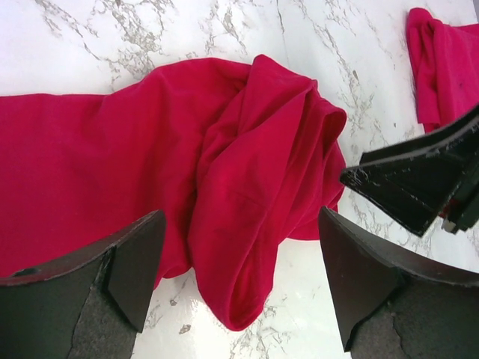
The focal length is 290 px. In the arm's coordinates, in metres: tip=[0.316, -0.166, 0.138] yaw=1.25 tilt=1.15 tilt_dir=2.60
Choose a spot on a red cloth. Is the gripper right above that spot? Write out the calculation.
Red cloth: at (225, 145)
Where the gripper would land: (189, 227)
Offset right in the image ≈ 0.028 m
Offset up in the image ≈ 0.070 m
Image right, in the arm's axes = (cos(yaw), sin(yaw)) = (cos(1.25), sin(1.25)) = (0.315, 0.949)
Image up, in the arm's axes = (-sin(yaw), cos(yaw)) = (-0.949, 0.315)
Move = offset right × image right + offset up × image up = 0.028 × (0.315, 0.949) + 0.070 × (-0.949, 0.315) = (-0.058, 0.049) m
Goal = tip + move = (0.316, -0.166) + (-0.058, 0.049) = (0.258, -0.117) m
Distance to move = √((-0.058)² + 0.049²) = 0.076 m
Lined up (within 0.02 m)? 0.076 ≥ 0.02, so no
